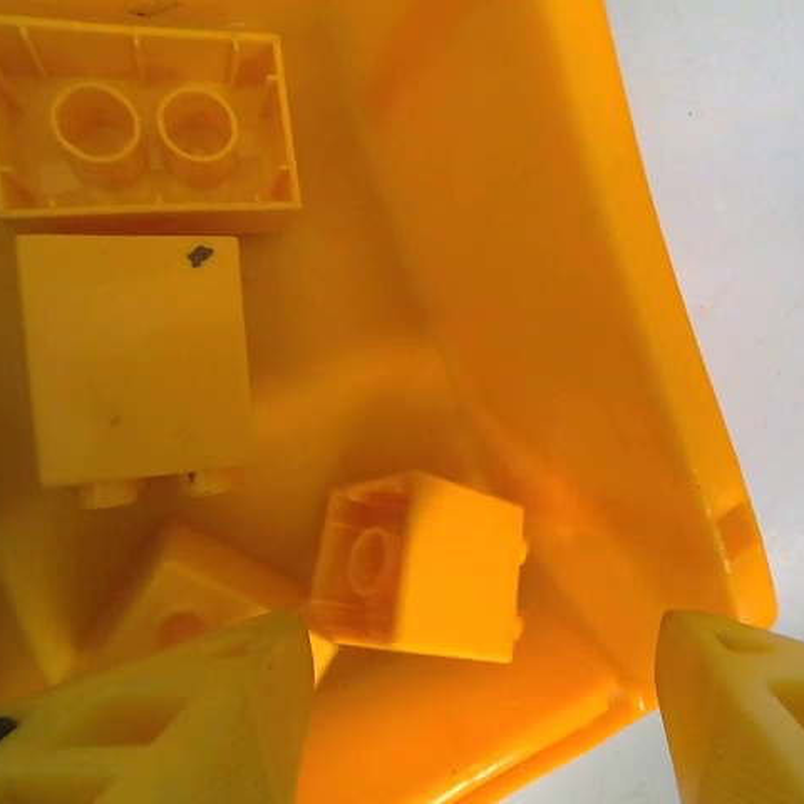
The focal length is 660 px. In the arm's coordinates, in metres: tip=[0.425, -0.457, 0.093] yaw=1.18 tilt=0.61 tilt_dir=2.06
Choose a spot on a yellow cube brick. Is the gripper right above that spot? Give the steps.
Yellow cube brick: pixel (424, 568)
Spot straight below the gripper: (415, 592)
Error right in the image ≈ 0.002 m
Error up in the image ≈ 0.004 m
Image right, in the arm's axes = (cos(yaw), sin(yaw)) = (cos(1.18), sin(1.18)) = (0.381, 0.925)
Image up, in the arm's axes = (-sin(yaw), cos(yaw)) = (-0.925, 0.381)
Move = error right × image right + error up × image up = 0.002 × (0.381, 0.925) + 0.004 × (-0.925, 0.381) = (-0.003, 0.003) m
Target = tip + move = (0.425, -0.457) + (-0.003, 0.003) = (0.422, -0.454) m
Length of the move = √((-0.003)² + 0.003²) = 0.004 m
Lined up (within 0.02 m)? 0.004 < 0.02, so yes
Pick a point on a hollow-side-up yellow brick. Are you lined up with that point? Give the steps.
Hollow-side-up yellow brick: pixel (146, 126)
Spot straight below the gripper: (415, 592)
Error right in the image ≈ -0.045 m
Error up in the image ≈ 0.084 m
Image right, in the arm's axes = (cos(yaw), sin(yaw)) = (cos(1.18), sin(1.18)) = (0.381, 0.925)
Image up, in the arm's axes = (-sin(yaw), cos(yaw)) = (-0.925, 0.381)
Move = error right × image right + error up × image up = -0.045 × (0.381, 0.925) + 0.084 × (-0.925, 0.381) = (-0.095, -0.010) m
Target = tip + move = (0.425, -0.457) + (-0.095, -0.010) = (0.330, -0.467) m
Length of the move = √((-0.095)² + (-0.010)²) = 0.096 m
Lined up (within 0.02 m)? 0.096 ≥ 0.02, so no
